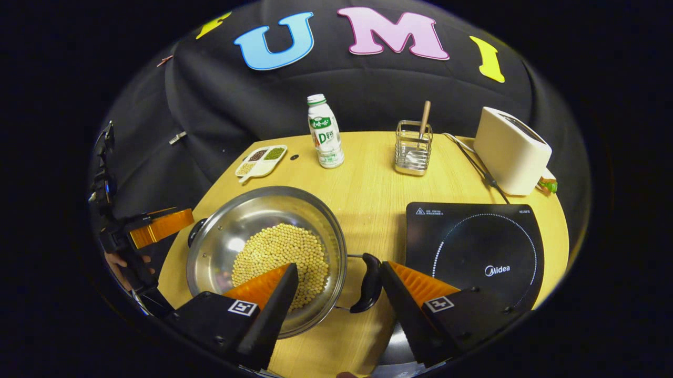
| the point at (422, 168) camera range | 13 inches |
| the point at (448, 188) depth estimate | 12 inches |
| the point at (239, 237) distance from lens | 10 inches |
| which nearer the point at (320, 112) vs the point at (338, 318) | The point at (338, 318) |
